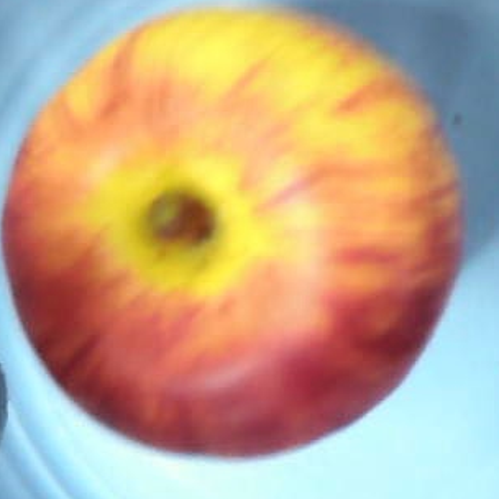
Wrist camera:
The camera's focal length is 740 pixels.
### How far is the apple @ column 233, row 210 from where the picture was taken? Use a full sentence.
The apple @ column 233, row 210 is at a depth of 0.10 m.

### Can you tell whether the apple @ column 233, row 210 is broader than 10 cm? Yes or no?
no

